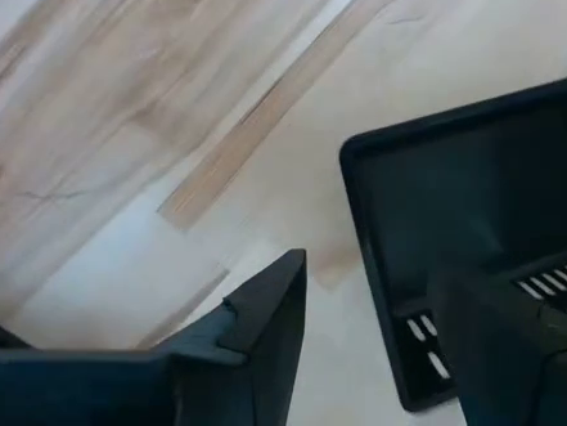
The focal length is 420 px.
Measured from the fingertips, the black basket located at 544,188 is 5.9 inches away.
